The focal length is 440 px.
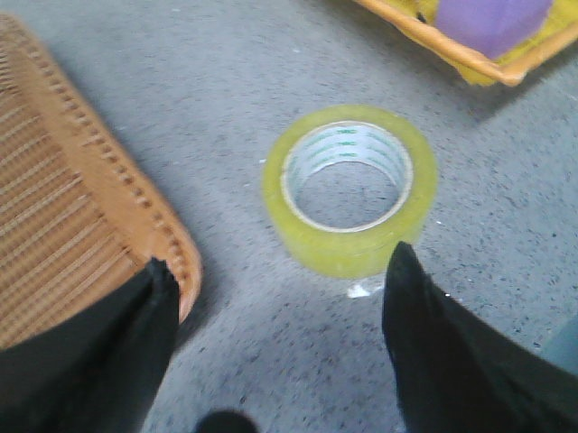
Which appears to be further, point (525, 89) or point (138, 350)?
point (525, 89)

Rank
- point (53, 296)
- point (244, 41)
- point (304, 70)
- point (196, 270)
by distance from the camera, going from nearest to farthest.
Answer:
point (196, 270)
point (53, 296)
point (304, 70)
point (244, 41)

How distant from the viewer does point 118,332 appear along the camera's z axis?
0.08 metres

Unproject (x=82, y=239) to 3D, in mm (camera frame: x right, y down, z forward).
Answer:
(-151, 32, 326)

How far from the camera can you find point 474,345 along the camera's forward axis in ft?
0.25

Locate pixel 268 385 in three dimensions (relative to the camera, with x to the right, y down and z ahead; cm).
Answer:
(-1.3, 11.6, 27.4)

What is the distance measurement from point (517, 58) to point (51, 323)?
0.34 meters

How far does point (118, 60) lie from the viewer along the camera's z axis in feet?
1.42

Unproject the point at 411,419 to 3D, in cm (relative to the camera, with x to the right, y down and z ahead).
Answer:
(2.6, 4.8, 9.6)

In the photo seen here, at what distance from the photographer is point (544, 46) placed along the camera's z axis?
269 millimetres

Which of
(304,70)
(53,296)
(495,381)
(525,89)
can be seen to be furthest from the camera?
(304,70)

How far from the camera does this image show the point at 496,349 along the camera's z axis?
0.07 m

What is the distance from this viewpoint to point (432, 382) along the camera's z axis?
0.288ft

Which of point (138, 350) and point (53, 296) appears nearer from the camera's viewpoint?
point (138, 350)

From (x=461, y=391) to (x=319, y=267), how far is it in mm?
210

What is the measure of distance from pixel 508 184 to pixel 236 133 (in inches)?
8.28

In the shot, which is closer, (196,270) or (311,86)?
(196,270)

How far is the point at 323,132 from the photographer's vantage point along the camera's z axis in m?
0.30

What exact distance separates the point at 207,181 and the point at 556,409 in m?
0.31

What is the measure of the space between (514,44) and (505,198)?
0.404 feet

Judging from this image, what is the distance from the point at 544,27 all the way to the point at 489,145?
0.367 ft

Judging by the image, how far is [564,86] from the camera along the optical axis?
0.34 m

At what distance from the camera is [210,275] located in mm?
313
